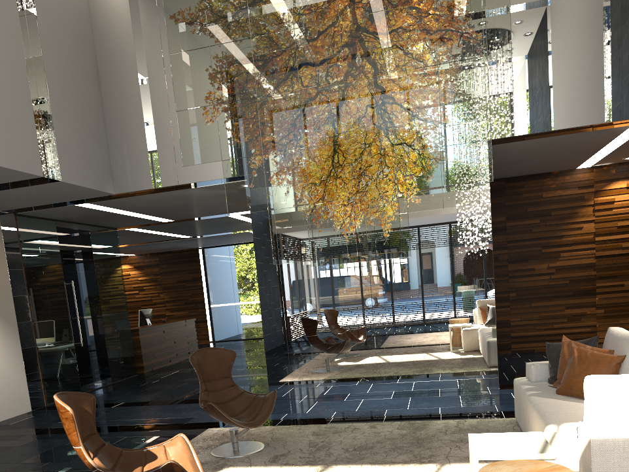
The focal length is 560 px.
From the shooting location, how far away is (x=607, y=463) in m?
2.20

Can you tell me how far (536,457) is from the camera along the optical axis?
267 cm

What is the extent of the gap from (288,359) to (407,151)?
111 inches

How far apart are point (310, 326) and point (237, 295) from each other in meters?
10.1

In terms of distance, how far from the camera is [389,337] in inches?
263

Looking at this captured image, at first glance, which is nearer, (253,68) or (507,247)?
(253,68)

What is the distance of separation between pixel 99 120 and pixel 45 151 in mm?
1296

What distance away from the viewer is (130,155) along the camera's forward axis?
7.54m

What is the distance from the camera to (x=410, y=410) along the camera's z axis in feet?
18.7

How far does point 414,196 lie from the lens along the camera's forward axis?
22.1 feet

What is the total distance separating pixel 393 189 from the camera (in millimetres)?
5881

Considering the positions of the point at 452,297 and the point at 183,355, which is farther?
the point at 183,355

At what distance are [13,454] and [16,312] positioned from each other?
297 cm

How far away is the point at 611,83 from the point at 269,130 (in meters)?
3.57

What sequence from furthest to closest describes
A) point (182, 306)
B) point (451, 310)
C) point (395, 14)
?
point (182, 306)
point (451, 310)
point (395, 14)

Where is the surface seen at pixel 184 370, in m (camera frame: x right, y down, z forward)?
(-2.53, 2.57, 10.63)

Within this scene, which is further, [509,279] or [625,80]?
[509,279]

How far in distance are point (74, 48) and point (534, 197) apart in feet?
22.2

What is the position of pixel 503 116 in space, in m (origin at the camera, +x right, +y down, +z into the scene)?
(2.05, -1.25, 6.60)

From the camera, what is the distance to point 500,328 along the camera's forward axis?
30.2 ft

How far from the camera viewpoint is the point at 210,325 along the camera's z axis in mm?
16696

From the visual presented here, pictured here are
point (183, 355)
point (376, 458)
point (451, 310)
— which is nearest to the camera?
point (376, 458)

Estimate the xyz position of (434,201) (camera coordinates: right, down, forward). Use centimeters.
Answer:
(137, -37, 670)
